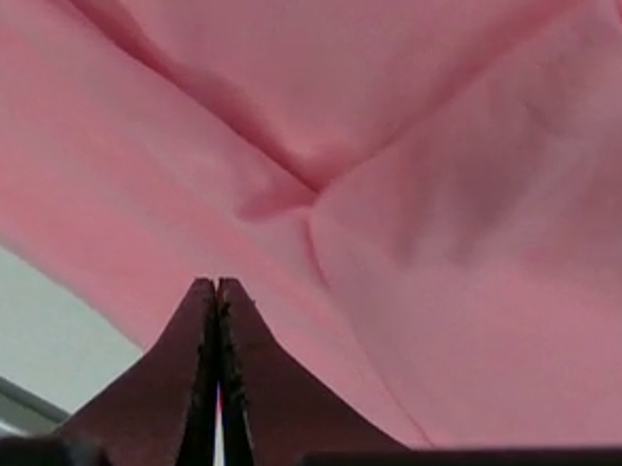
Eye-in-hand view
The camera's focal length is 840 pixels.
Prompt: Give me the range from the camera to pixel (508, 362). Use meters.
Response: 0.210 meters.

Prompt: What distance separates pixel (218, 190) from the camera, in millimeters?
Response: 197 millimeters.

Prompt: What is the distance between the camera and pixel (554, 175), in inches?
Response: 7.0 inches.

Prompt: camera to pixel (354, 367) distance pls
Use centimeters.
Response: 22.2 centimeters.

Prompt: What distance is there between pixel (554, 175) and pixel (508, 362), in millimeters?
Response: 54 millimeters.

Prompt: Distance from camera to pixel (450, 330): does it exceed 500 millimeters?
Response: Nope.

